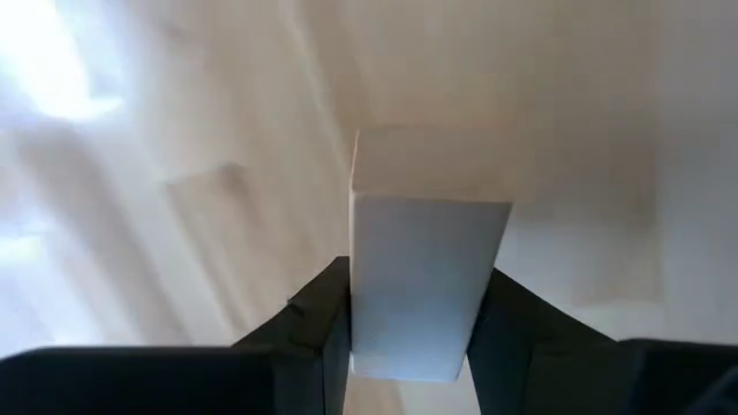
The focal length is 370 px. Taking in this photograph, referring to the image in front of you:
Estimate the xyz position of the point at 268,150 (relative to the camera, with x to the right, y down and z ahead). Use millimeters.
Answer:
(-39, -23, 141)

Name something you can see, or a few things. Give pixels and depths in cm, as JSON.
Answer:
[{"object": "tan block", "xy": [421, 259], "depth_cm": 7.4}]

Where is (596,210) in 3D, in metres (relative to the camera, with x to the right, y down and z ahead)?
(0.070, 0.000, 0.115)

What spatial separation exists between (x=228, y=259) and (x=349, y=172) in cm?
7.8

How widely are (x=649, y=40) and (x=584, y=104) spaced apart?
0.066ft

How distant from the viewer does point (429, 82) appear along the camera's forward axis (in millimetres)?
114

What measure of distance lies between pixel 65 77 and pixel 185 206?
0.07 meters

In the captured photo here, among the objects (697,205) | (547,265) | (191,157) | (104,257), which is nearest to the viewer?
(697,205)

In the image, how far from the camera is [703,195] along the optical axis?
10.5 centimetres

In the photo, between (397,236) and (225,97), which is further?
(225,97)

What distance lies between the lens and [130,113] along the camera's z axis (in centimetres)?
15.2

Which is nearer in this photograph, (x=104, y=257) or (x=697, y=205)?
(x=697, y=205)

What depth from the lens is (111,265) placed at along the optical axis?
0.20 meters

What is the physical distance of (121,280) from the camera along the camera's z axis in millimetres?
203

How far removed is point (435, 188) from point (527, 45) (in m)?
0.06

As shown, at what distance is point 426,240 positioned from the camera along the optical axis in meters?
0.07

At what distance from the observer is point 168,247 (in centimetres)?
18.0

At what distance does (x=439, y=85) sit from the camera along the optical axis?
0.372ft
